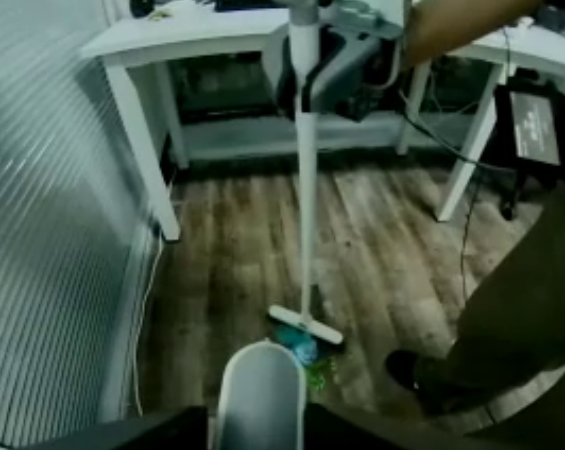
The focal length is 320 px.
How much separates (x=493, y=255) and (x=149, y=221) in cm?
136.6

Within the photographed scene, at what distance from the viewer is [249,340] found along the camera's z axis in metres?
0.912

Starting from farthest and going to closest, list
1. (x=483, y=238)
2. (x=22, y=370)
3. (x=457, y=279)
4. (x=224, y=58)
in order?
(x=224, y=58), (x=483, y=238), (x=457, y=279), (x=22, y=370)

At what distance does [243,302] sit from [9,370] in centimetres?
69.4

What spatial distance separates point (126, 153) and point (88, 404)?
2.633ft

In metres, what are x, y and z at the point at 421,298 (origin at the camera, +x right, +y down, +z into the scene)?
(0.475, 0.241, 1.031)

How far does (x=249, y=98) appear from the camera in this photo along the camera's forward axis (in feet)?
6.145

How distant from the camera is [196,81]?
1891mm

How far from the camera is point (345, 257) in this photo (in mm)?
1142

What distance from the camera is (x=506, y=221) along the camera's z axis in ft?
4.254

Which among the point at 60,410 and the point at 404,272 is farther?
the point at 404,272

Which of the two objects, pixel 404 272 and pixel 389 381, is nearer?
pixel 389 381

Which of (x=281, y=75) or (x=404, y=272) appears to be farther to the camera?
(x=404, y=272)

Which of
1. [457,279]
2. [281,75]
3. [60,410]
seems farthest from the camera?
[457,279]

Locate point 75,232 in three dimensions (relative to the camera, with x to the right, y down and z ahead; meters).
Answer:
(-0.493, 0.009, 0.678)

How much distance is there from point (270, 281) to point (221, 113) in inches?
44.90

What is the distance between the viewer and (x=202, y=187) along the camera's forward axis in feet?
4.565

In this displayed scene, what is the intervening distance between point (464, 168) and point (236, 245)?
878 mm

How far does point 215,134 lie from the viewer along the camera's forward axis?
161.4cm

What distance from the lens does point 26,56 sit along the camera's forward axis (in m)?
0.500

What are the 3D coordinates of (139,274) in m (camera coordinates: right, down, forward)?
(-0.488, 0.165, 1.016)

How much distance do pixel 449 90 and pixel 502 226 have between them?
3.212ft

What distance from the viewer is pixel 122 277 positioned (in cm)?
92.7
